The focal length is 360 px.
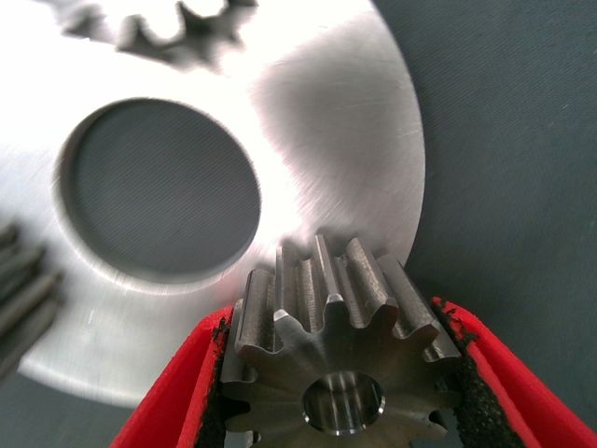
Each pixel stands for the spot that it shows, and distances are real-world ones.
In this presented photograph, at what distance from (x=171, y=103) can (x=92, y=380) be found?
0.282 feet

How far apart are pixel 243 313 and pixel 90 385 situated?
0.066 meters

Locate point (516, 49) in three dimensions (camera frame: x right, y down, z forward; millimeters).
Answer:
(57, -45, 95)

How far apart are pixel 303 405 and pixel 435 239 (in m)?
0.063

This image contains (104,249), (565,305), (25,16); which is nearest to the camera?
(25,16)

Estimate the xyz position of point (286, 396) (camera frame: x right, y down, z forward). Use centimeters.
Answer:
(-0.4, 3.6, 7.2)

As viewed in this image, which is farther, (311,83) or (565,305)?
(565,305)

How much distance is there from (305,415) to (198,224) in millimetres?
56

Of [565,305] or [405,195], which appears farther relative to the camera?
[565,305]

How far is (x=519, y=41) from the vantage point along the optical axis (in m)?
0.094

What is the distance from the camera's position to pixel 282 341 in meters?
0.069

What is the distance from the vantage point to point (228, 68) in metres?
0.084

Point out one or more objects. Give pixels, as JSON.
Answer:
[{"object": "larger gear", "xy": [340, 374]}]

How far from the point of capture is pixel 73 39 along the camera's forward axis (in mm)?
78

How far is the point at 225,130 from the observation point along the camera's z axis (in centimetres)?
9.2

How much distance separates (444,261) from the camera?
0.114m

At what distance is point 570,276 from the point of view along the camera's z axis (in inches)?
4.75

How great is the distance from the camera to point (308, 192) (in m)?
0.096
